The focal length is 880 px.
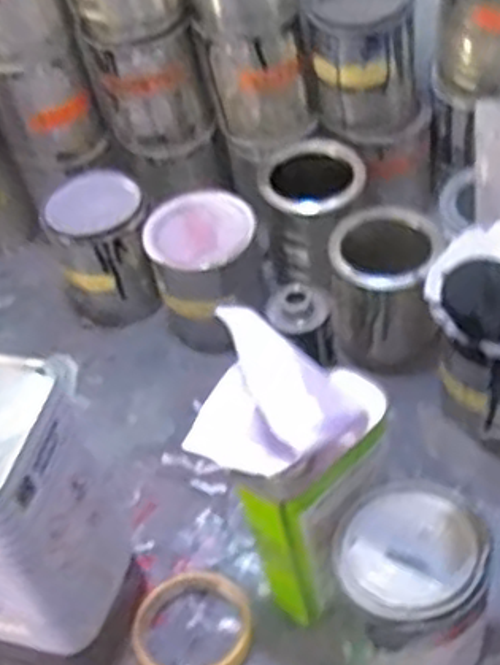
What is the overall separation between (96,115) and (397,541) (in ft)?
1.863

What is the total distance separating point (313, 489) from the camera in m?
0.548

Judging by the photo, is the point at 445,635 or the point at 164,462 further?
the point at 164,462

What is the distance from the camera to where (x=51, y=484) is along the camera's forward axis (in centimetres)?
53.7

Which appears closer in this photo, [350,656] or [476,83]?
[350,656]

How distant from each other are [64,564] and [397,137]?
54.5 centimetres

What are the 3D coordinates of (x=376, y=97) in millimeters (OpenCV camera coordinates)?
(125, -226, 882)

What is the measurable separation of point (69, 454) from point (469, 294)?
36.3 cm

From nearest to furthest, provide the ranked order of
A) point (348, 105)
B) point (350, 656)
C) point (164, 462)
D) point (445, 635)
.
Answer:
1. point (445, 635)
2. point (350, 656)
3. point (164, 462)
4. point (348, 105)

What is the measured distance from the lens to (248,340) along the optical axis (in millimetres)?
550

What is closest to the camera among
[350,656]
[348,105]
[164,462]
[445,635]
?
[445,635]

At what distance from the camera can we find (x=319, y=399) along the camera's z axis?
0.543 metres

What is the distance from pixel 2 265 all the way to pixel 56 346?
13.6 centimetres

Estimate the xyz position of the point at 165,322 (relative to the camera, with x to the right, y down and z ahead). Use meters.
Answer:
(-0.084, -0.008, 0.918)

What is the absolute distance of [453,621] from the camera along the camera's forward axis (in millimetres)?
522

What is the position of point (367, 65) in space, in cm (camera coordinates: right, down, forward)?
(11.0, -24.2, 83.7)

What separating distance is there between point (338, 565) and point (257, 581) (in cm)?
17.4

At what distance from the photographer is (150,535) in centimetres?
74.0

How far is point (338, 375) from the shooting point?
0.585 m

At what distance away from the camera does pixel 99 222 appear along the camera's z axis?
857 millimetres

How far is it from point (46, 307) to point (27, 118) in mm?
186

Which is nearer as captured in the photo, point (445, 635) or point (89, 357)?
point (445, 635)

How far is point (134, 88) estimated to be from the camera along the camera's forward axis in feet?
2.879
